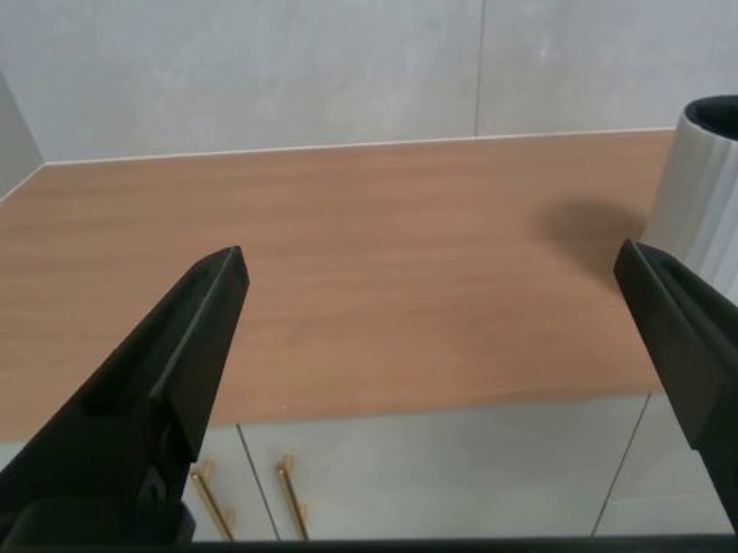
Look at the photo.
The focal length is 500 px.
For the spot at pixel column 297, row 366 and the spot at pixel column 405, row 66, whose distance to the camera is larger?
Options: the spot at pixel column 405, row 66 | the spot at pixel column 297, row 366
-> the spot at pixel column 405, row 66
How far into the scene is the spot at pixel column 26, row 79, counting from the camera?
Options: 47 cm | 81 cm
-> 81 cm
What is the depth value of the spot at pixel column 266, row 484?
Options: 90 cm | 47 cm
-> 47 cm
Please report the distance between the lens and the spot at pixel column 314, row 209.
Options: 70 cm | 156 cm | 105 cm
-> 70 cm
Give me the range from the camera to the spot at pixel column 252, row 139.
Options: 87 cm | 43 cm
-> 87 cm
What's the distance from my viewpoint to the spot at pixel column 624, row 417?
Options: 87 cm | 44 cm | 22 cm
-> 44 cm
